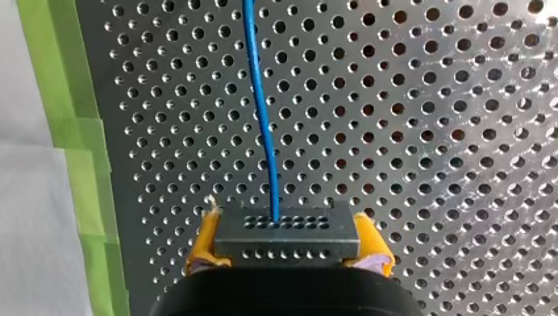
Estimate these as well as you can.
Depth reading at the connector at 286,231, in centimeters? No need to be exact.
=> Approx. 11 cm.
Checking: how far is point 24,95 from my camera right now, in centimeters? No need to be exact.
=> Approx. 33 cm.
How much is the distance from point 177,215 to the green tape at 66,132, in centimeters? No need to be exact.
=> Approx. 12 cm.
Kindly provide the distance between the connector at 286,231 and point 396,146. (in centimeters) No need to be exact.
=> Approx. 20 cm.
